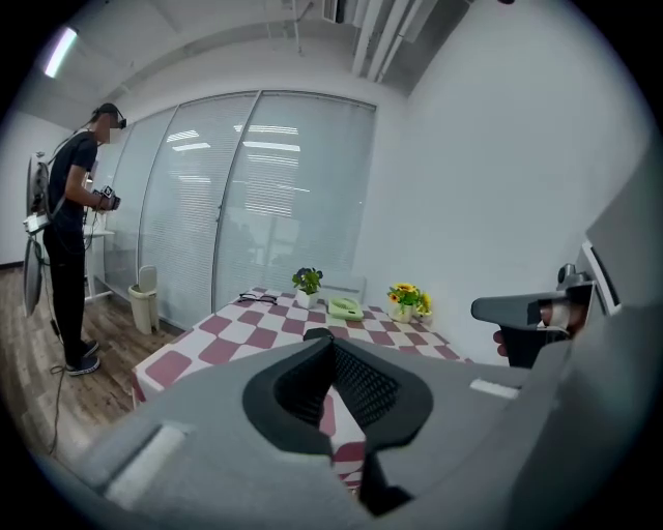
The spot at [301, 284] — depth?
approx. 22.7 in
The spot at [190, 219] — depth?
approx. 40.1 in
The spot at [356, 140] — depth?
approx. 41.9 in
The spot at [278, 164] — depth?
approx. 41.0 in
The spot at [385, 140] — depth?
approx. 41.3 in
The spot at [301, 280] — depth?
approx. 22.7 in
